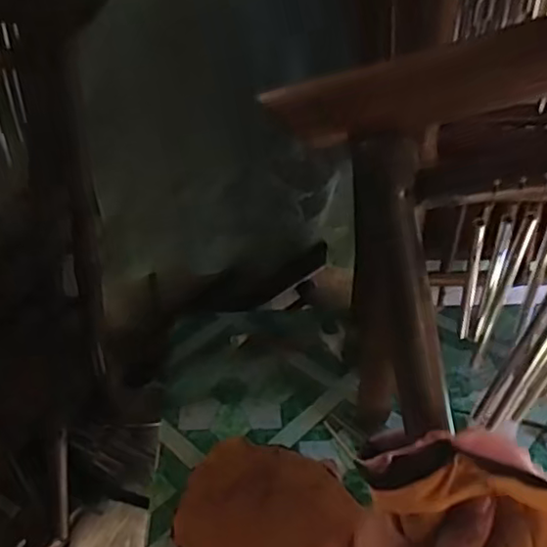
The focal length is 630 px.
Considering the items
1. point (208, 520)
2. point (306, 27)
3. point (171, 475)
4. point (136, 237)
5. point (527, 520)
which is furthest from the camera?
point (136, 237)

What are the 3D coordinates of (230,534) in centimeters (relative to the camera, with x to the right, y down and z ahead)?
(-3.6, 21.6, 50.5)

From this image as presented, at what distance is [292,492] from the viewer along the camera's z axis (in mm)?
553

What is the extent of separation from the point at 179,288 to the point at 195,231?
84 millimetres

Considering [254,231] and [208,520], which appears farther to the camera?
[254,231]

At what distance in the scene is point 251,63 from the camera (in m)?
0.689

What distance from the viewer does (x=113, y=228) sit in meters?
0.775

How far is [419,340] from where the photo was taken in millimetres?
327

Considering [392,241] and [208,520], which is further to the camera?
[208,520]

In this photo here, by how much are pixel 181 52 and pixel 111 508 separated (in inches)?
20.28

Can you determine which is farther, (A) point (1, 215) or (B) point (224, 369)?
(B) point (224, 369)

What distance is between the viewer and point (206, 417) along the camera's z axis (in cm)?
64.2

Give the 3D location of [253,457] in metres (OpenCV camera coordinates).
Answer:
(-0.019, 0.174, 0.583)

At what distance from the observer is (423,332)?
32.8 cm

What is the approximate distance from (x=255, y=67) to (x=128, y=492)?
1.672 feet

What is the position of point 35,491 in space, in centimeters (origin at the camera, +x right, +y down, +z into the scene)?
(-26.7, 24.5, 68.7)

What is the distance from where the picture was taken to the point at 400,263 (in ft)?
1.061

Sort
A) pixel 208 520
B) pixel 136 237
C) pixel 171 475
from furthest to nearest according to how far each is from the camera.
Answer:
pixel 136 237
pixel 171 475
pixel 208 520

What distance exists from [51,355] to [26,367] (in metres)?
0.035

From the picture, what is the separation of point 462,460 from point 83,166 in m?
0.566

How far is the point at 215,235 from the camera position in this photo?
2.661 ft

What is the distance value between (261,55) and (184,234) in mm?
239

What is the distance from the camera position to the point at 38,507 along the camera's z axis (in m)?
0.680
